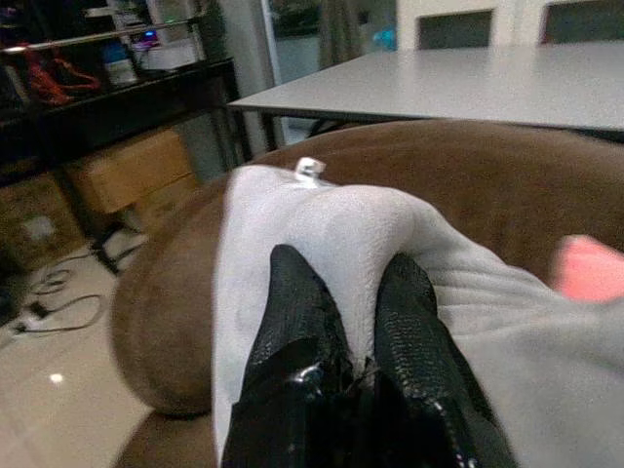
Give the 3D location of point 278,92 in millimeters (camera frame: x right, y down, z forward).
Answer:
(-89, -367, 1032)

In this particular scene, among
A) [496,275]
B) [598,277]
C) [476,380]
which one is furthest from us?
[598,277]

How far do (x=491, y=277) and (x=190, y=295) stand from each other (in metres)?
0.54

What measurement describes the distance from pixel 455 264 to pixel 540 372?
0.04 m

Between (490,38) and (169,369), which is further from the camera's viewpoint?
(490,38)

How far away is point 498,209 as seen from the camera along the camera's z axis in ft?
1.72

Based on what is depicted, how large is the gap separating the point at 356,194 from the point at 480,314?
51mm

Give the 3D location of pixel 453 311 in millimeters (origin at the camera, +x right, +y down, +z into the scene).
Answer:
(38, 21, 108)

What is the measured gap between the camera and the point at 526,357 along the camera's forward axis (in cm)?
9.2

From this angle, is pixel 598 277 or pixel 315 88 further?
pixel 315 88

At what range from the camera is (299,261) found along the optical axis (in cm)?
7.8

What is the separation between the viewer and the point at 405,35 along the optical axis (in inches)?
51.22

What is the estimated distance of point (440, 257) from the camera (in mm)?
113

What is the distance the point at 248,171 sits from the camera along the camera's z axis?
18.3 centimetres

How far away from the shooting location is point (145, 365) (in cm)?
57.6

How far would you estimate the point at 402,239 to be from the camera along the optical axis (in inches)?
3.18

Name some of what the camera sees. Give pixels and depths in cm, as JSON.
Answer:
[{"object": "fabric", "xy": [331, 235], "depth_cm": 7.6}]

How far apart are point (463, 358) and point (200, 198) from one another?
62.7 cm
